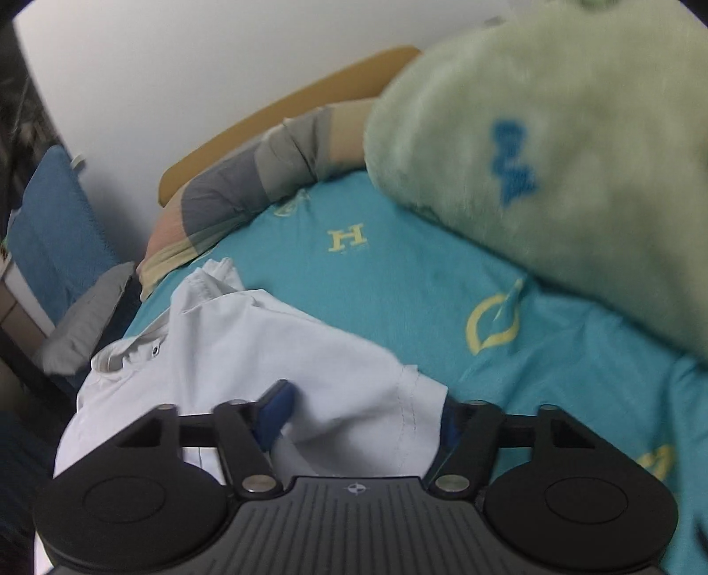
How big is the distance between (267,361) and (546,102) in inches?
7.69

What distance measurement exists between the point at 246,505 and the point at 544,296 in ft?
0.70

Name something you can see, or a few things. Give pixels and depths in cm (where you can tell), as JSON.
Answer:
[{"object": "white T-shirt", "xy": [248, 350], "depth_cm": 16.0}, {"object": "blue-covered chair", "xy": [49, 230]}, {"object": "big pale green fleece blanket", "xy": [553, 142], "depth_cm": 13.1}, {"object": "teal bed sheet", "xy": [398, 283], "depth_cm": 25.0}, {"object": "striped pillow", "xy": [248, 177], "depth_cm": 50.0}]

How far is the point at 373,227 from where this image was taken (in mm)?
332

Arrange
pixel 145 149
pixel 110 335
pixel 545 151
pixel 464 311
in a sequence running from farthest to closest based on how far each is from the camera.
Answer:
pixel 145 149 → pixel 110 335 → pixel 464 311 → pixel 545 151

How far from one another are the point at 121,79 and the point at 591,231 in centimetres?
119.3

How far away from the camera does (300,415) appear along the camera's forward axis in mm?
136

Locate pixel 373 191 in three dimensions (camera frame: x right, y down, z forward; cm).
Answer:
(2.1, -14.7, 40.3)

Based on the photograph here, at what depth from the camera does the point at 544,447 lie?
0.07 metres

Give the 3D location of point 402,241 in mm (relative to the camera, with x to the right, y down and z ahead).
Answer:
(41, -59, 293)

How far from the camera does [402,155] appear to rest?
23.1cm

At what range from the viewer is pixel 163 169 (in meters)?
0.83

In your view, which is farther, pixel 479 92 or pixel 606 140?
pixel 479 92

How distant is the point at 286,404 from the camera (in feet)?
0.42

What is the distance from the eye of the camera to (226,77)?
2.319 ft

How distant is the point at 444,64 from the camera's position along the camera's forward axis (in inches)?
7.13

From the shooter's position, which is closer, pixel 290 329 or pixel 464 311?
pixel 290 329

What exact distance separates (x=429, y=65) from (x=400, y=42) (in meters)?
0.73
